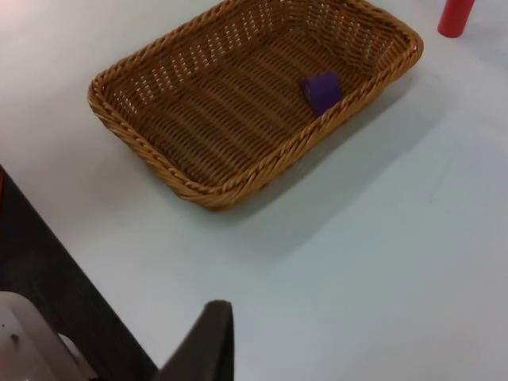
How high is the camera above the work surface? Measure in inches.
around 14.6 in
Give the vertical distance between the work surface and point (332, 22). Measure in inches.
around 1.3 in
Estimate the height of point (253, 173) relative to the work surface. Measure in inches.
around 2.3 in
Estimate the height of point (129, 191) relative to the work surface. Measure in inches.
around 0.0 in
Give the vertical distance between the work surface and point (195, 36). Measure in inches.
around 2.0 in
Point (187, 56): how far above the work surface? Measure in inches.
around 1.4 in
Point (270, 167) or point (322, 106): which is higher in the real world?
point (270, 167)
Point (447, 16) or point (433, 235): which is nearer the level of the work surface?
point (433, 235)
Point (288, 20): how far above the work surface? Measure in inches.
around 0.6 in
